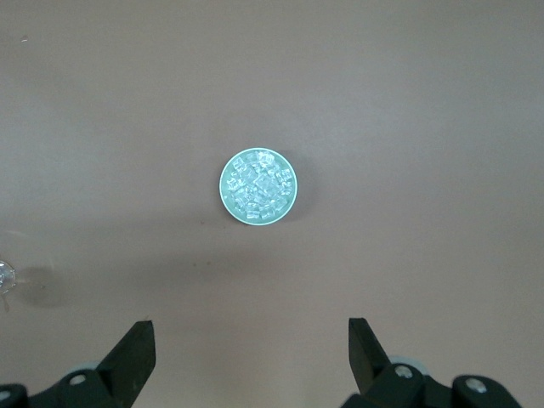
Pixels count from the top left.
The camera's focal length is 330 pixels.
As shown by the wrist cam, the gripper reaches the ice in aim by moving up.
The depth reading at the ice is 58 cm.
